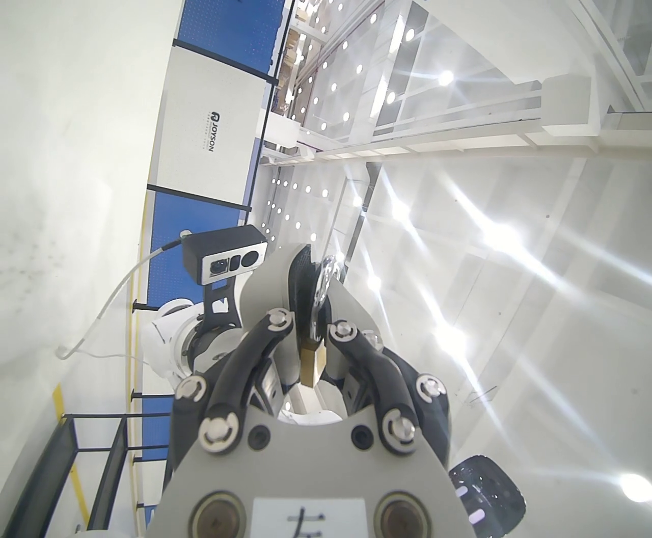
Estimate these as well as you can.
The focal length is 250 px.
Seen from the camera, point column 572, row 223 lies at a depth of 312 cm.
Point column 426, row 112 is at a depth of 529 cm.
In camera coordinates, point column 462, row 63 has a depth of 447 cm.
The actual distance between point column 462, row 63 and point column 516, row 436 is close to 671 cm.
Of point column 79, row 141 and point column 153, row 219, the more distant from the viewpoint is point column 153, row 219.
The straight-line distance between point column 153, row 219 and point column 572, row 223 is 531 cm.
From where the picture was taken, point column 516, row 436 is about 355 cm away.
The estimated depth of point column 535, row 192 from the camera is 358 cm.
